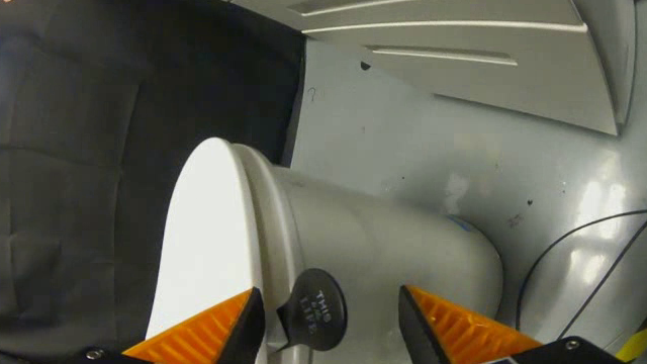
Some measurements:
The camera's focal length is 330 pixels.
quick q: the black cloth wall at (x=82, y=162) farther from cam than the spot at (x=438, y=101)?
Yes
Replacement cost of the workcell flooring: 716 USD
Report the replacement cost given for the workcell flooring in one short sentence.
The replacement cost given is 716 USD.
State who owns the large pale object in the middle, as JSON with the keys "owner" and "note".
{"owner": null, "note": "The photo can't show who owns it, so I can't tell."}
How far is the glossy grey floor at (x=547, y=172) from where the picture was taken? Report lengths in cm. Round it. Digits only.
44
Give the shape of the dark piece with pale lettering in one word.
Round
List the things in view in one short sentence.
There is a pale bin-like container with a white top and a dark lettered knob, a black cloth, a grey ridged panel, a shiny grey floor, a thin black cable and two orange-and-black gripper fingers.
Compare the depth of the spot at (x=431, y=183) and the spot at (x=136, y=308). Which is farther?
spot at (x=136, y=308)
